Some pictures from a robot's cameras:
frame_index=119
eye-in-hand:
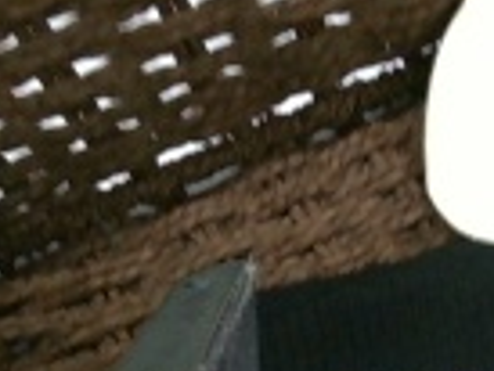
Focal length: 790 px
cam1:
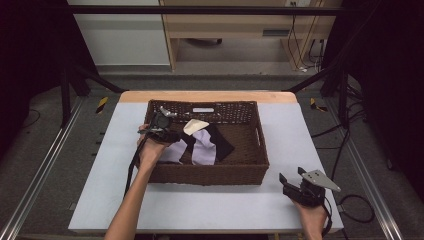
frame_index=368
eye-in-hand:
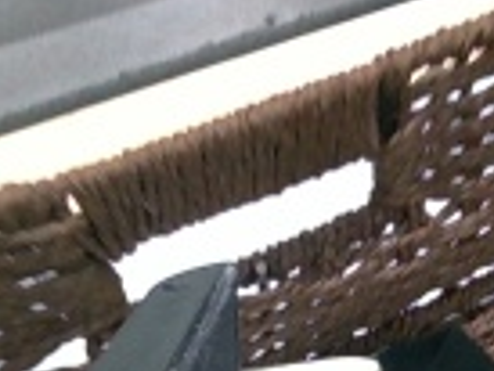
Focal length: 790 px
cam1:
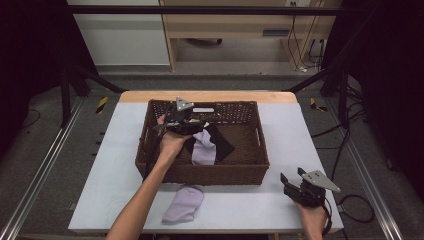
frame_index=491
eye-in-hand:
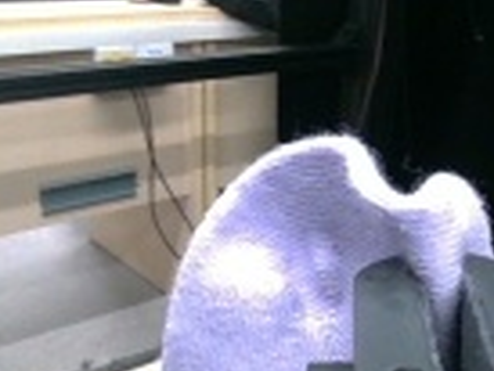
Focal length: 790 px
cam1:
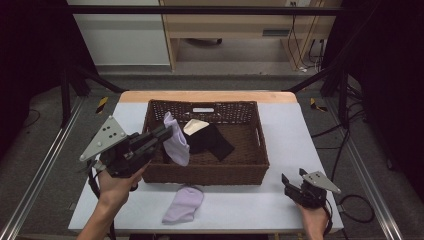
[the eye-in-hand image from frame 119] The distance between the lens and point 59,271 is 0.204 m.
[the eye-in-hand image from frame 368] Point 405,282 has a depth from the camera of 0.249 m.
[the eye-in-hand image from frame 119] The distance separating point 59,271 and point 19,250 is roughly 0.013 m.
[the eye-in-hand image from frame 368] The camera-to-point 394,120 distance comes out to 0.214 m.
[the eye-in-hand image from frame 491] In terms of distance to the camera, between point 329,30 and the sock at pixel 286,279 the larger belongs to point 329,30.
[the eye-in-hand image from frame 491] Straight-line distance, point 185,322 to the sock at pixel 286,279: 0.014 m.
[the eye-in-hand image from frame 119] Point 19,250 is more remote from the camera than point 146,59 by 0.032 m.
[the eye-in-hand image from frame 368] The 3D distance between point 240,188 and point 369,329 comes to 0.081 m.
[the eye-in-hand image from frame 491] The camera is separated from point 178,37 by 1.619 m.
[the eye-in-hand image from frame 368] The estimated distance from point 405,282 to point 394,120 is 0.061 m.
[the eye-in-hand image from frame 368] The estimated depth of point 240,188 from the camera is 0.202 m.
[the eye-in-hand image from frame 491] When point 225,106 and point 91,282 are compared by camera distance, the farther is point 91,282.
